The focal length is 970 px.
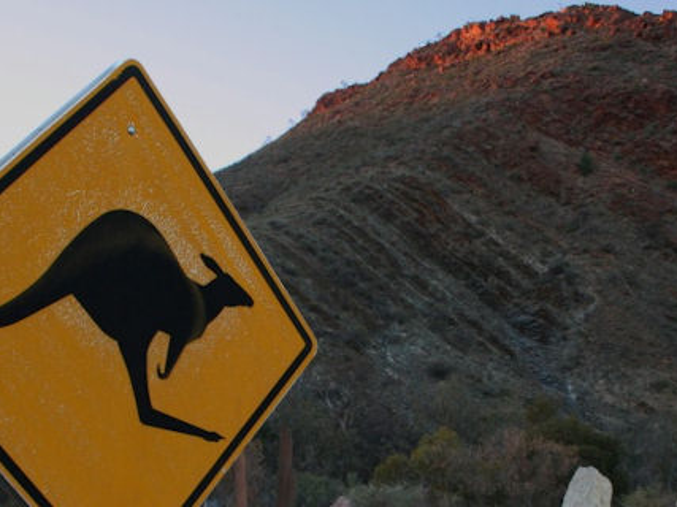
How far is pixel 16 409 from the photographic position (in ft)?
4.94

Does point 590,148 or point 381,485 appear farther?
point 590,148

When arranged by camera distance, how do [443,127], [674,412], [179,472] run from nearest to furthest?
[179,472] → [674,412] → [443,127]

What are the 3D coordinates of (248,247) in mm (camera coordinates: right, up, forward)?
(-189, 12, 2030)

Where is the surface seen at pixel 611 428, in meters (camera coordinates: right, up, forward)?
(7.73, -4.96, 27.49)

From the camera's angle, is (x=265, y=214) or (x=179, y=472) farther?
(x=265, y=214)

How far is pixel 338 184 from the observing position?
122 ft

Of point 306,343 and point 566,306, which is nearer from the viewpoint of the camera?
point 306,343

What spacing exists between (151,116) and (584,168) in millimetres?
42553

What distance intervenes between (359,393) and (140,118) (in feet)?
79.5

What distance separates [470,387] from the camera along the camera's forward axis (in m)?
27.4

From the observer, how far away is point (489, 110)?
44.0 meters

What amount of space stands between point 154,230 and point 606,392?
3002 cm

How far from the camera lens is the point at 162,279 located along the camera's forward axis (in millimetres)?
1749

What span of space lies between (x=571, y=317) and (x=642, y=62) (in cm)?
2295

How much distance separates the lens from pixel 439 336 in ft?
99.9

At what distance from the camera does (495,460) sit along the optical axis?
14.8m

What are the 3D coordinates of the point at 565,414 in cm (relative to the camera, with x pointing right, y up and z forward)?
(645, -458, 2761)

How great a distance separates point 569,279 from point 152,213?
3479 centimetres

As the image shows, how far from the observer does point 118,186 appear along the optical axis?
68.3 inches

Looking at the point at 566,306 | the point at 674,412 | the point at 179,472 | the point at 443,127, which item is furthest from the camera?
the point at 443,127

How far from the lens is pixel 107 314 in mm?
1633

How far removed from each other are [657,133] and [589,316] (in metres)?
15.5
